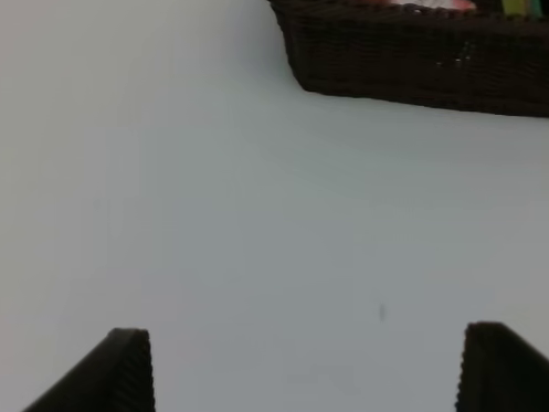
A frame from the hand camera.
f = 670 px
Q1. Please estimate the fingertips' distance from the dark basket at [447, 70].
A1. The fingertips are 41.1 centimeters from the dark basket at [447, 70].

